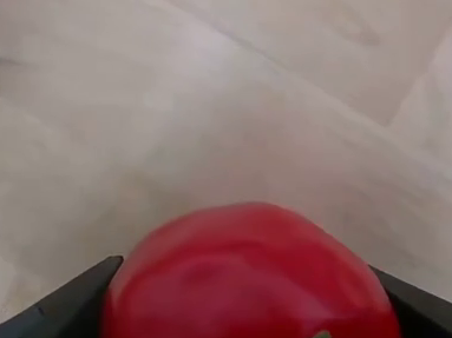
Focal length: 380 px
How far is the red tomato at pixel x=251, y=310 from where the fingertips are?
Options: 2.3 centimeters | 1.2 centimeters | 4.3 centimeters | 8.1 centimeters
4.3 centimeters
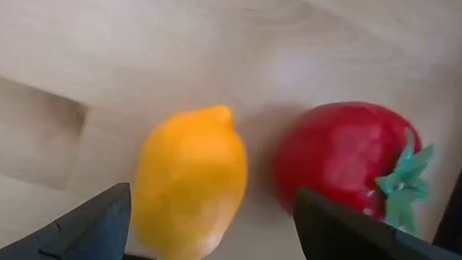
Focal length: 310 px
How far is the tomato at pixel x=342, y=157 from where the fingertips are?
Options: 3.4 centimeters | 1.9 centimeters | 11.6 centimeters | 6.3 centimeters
6.3 centimeters
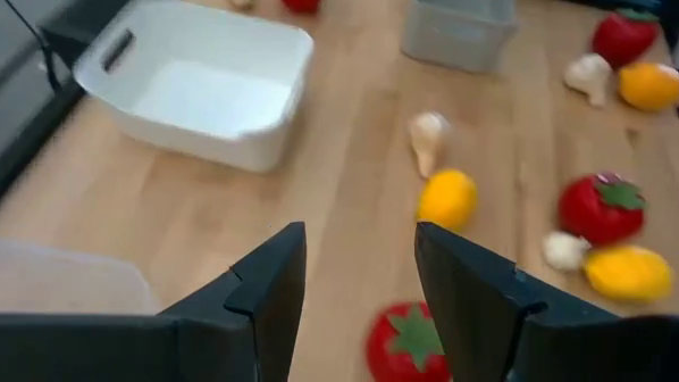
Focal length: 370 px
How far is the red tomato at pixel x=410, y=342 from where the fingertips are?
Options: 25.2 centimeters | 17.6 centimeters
17.6 centimeters
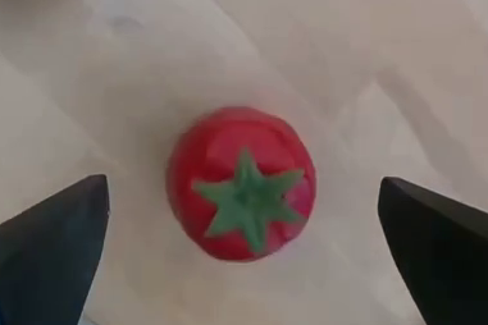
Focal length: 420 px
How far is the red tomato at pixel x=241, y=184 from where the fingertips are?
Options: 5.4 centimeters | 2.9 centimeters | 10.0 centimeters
5.4 centimeters
